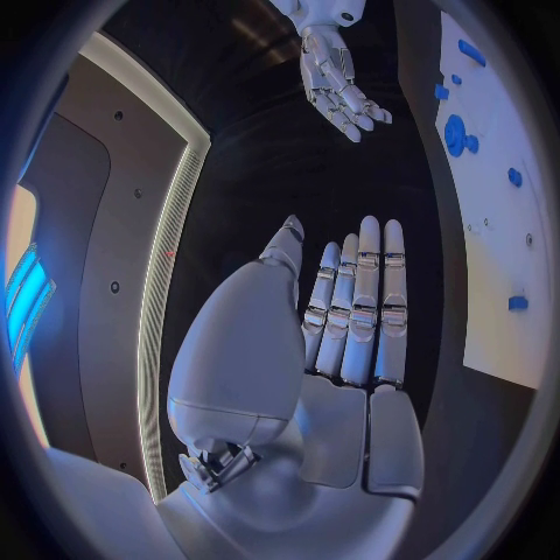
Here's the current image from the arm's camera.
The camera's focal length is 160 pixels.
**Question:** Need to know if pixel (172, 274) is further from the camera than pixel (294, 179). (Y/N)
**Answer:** Y

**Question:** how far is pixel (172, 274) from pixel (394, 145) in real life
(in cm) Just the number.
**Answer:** 130.7

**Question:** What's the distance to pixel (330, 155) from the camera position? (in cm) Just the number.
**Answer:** 58.7

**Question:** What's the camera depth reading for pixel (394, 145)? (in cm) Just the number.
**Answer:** 47.8

